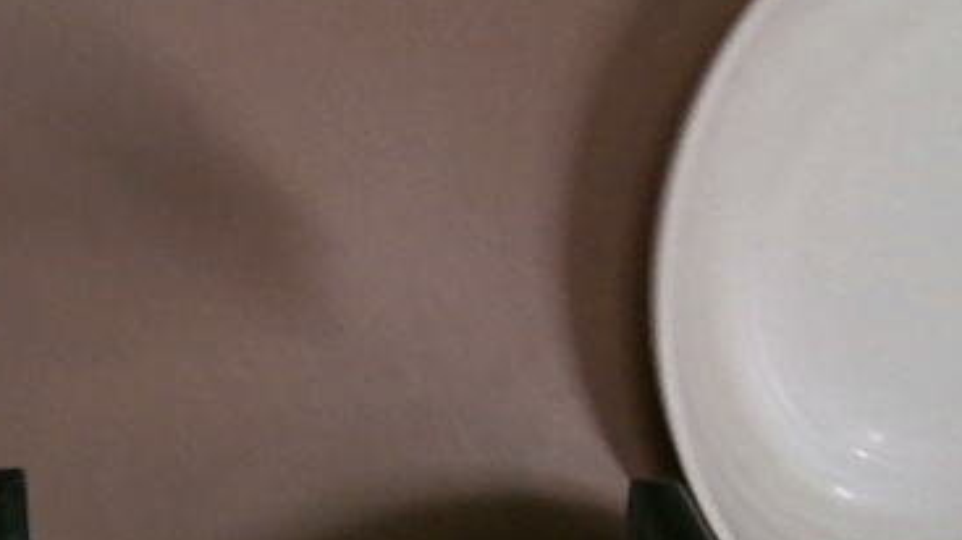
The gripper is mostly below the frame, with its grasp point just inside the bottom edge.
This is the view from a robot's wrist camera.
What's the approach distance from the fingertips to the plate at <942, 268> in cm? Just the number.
10.5
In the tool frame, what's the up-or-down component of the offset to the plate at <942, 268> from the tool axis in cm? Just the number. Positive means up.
2.0
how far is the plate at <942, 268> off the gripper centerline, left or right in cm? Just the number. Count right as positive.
15.5
